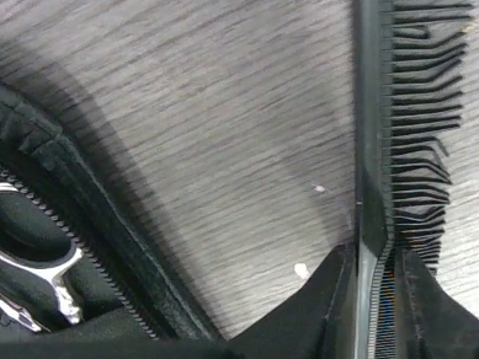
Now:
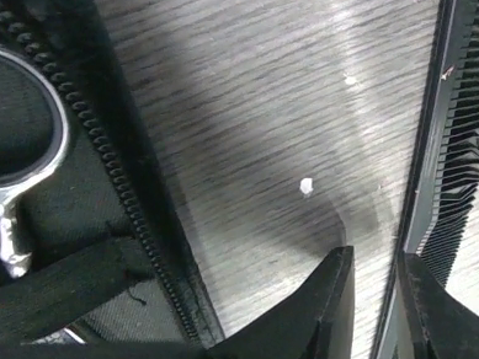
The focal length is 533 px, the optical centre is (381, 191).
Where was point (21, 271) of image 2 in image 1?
[76, 320]
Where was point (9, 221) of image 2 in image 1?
[61, 289]
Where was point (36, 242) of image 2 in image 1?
[84, 301]
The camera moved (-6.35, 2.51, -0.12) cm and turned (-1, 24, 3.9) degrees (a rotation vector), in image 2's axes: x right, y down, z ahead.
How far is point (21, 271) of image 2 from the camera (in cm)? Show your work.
Same point in image 1: (76, 320)
Lens distortion: too large to triangulate
Estimated depth ≈ 9.8 cm
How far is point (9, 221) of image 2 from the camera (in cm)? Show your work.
Same point in image 1: (61, 289)
Lens distortion: too large to triangulate
Estimated depth ≈ 9.1 cm
